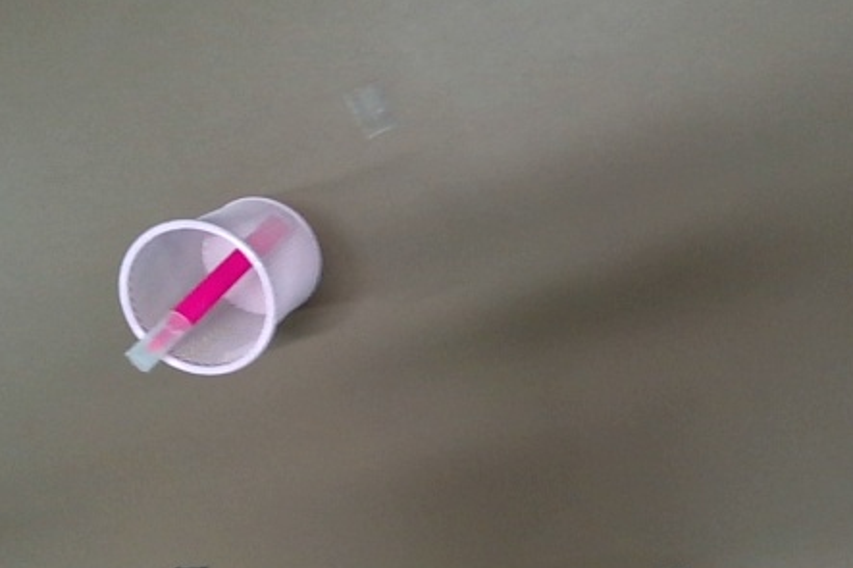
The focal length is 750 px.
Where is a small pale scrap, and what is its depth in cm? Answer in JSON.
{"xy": [368, 103], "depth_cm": 46.3}
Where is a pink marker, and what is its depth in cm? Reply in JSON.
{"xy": [210, 291], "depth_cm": 43.4}
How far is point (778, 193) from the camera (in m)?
0.457
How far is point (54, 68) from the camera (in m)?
0.475
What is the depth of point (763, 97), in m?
0.440
